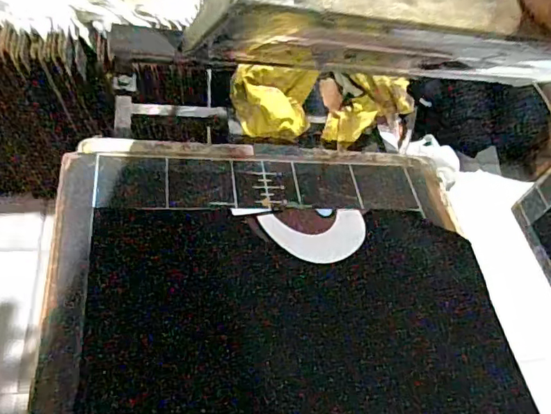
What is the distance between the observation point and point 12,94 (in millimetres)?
1244

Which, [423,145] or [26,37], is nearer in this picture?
[26,37]

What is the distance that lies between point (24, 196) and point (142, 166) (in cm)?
92.4

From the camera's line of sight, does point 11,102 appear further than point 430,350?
Yes

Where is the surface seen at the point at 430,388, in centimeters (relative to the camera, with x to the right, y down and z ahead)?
(18.8, 22.0, 62.3)

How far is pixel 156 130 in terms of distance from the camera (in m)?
0.87

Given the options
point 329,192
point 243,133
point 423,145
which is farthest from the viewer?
point 423,145

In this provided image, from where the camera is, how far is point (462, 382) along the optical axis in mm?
630

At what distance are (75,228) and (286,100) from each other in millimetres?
426

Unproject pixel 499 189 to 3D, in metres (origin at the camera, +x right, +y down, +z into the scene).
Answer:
(0.842, -0.067, 1.930)

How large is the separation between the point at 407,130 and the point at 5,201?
1.36m

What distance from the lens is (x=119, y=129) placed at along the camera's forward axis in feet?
2.83

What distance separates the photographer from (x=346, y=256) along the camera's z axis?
2.409 feet

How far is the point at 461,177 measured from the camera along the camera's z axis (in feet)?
6.52

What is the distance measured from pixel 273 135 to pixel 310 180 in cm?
12.8

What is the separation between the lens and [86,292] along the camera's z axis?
62.9cm

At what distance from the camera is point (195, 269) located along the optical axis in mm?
685

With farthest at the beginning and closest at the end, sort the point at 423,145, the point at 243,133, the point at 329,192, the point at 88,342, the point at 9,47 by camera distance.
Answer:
the point at 423,145, the point at 9,47, the point at 243,133, the point at 329,192, the point at 88,342

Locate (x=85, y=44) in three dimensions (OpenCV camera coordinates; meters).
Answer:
(-0.454, -0.387, 1.232)

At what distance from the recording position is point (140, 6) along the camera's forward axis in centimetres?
125.5

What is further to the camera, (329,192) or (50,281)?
(329,192)

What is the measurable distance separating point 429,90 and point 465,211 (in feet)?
1.62

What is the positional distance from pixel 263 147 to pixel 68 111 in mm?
662
